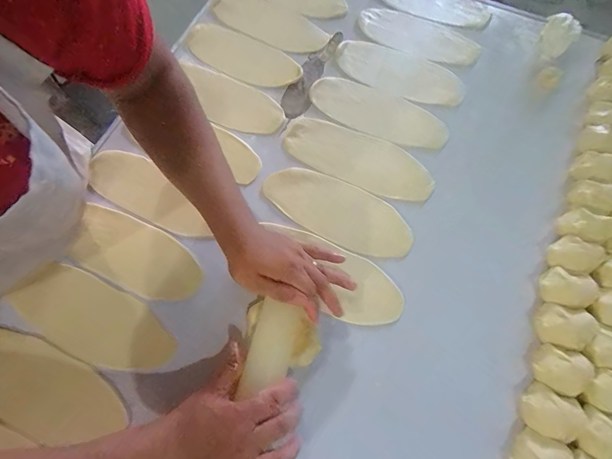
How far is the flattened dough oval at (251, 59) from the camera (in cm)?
60.9
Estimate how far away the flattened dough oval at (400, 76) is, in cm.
59.9
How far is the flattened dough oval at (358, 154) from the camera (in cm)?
54.1
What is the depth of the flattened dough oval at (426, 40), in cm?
62.9
